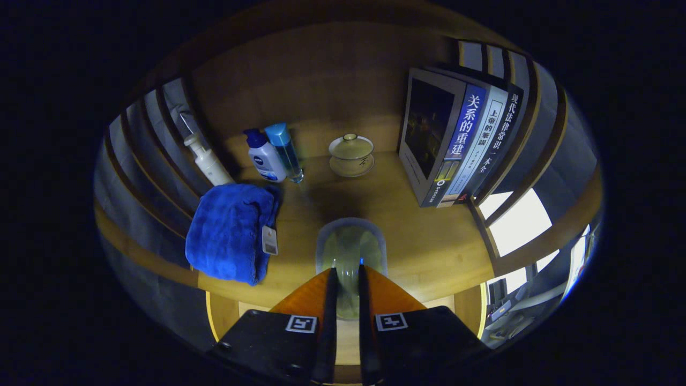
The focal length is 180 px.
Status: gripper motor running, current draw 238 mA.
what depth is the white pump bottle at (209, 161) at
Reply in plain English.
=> I'd say 0.269 m.
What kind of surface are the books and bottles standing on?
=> They are standing on a light brown wooden surface, like a shelf.
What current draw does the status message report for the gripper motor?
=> 238 mA
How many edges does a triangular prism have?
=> Nine edges
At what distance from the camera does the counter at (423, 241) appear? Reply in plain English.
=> The depth is 0.263 m.
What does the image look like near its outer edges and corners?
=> It fades to black around a curved, fisheye-style view.
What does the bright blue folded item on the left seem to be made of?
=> It seems to be made of soft, plush fabric.
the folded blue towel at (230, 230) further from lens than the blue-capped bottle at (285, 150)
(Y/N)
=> N
